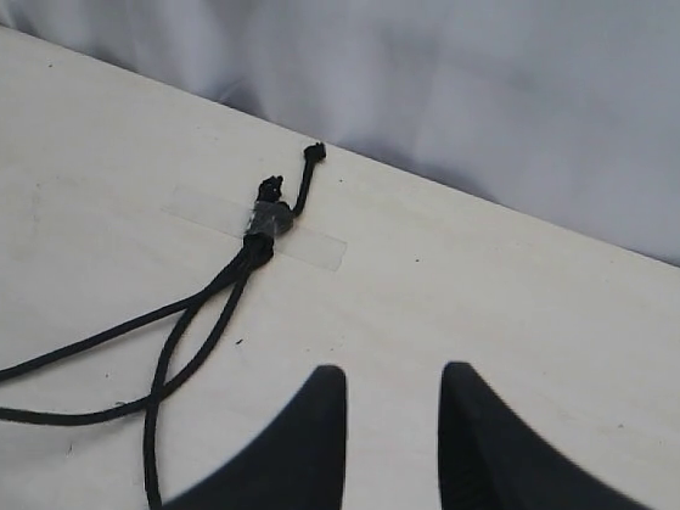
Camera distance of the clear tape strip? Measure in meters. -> 0.457 m
